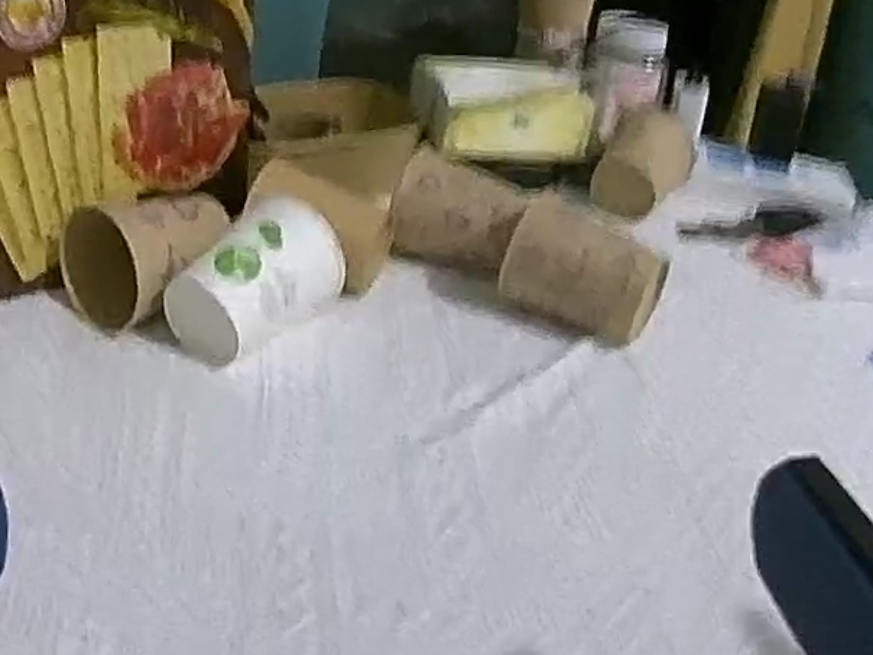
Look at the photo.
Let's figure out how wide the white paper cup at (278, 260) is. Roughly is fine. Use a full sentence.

The width of the white paper cup at (278, 260) is 6 cm.

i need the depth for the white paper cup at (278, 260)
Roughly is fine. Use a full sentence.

In this image, the depth of the white paper cup at (278, 260) is roughly 47 cm.

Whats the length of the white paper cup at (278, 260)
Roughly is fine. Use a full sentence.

Tip to tip, the white paper cup at (278, 260) measures about 10 cm.

